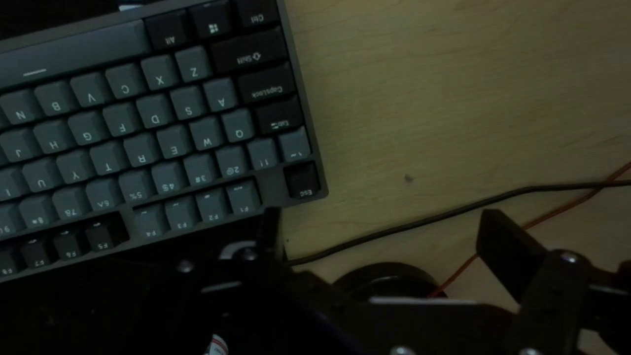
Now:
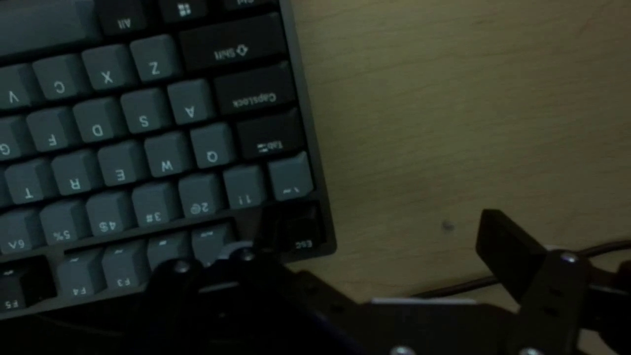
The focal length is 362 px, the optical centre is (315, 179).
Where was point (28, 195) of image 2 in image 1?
[108, 168]
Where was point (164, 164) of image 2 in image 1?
[205, 141]
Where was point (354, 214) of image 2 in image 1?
[341, 171]
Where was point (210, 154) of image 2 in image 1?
[237, 132]
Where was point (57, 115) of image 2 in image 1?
[125, 109]
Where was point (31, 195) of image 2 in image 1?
[110, 168]
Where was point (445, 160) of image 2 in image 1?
[406, 127]
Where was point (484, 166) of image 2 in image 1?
[435, 130]
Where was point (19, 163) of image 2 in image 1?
[97, 146]
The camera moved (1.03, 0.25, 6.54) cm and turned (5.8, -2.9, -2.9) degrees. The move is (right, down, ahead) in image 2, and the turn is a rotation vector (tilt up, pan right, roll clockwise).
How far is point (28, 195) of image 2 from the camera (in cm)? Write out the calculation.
Same point in image 1: (108, 168)
Lens distortion: small
Without the rotation = (108, 168) rotated by (-5.8, 2.9, 2.9) degrees = (131, 195)
Parallax in x = 131 - 28 = 103 px
Pixels from centre = 131 - 315 = -184 px
Depth = (focal length * move right - pixels from centre * move ahead) / parallax = (362 * 1.03 - (-184) * 6.54) / 103 = (372.86 - (-1203.36)) / 103 = 1576.22 / 103 = 15.3 cm
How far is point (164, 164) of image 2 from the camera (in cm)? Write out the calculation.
Same point in image 1: (205, 141)
Lens distortion: small
Without the rotation = (205, 141) rotated by (-5.8, 2.9, 2.9) degrees = (226, 173)
Parallax in x = 226 - 164 = 62 px
Pixels from centre = 226 - 315 = -89 px
Depth = (focal length * move right - pixels from centre * move ahead) / parallax = (362 * 1.03 - (-89) * 6.54) / 62 = (372.86 - (-582.06)) / 62 = 954.92 / 62 = 15.4 cm
